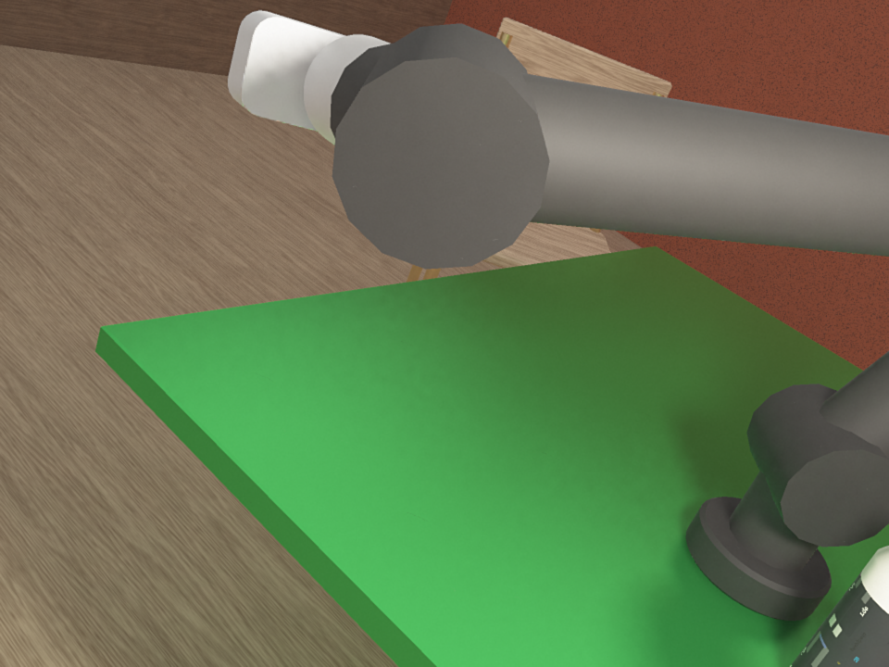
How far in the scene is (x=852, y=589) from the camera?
66.0cm

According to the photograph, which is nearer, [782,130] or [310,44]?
[782,130]

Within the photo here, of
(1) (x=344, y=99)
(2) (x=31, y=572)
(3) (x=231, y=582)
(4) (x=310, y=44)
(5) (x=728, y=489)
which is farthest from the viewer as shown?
(3) (x=231, y=582)

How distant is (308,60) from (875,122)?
10.604ft

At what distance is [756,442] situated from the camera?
0.801m

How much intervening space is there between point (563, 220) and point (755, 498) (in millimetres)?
433

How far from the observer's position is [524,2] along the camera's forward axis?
4268 mm

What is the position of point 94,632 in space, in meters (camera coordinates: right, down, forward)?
(-0.499, 0.426, 1.290)

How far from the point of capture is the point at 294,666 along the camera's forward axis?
136.4cm

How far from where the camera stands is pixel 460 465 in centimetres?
80.8

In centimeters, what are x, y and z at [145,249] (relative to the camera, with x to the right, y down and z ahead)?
(-76.7, -21.5, 232.4)

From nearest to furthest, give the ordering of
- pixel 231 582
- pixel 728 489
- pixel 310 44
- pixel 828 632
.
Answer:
1. pixel 310 44
2. pixel 828 632
3. pixel 728 489
4. pixel 231 582

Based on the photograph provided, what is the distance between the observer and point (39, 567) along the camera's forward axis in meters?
1.352

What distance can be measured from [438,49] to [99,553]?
1.239 m

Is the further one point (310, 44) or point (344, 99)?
point (310, 44)

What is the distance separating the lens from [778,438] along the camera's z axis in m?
0.764

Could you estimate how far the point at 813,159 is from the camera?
0.500m

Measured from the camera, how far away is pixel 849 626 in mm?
650

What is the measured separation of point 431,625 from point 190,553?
37.94 inches

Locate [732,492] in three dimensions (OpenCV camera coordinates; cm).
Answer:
(30.1, 16.6, 94.6)

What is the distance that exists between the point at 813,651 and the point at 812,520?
10.8 centimetres

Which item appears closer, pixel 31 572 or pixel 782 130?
pixel 782 130

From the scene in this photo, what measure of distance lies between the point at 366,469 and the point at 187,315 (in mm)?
247
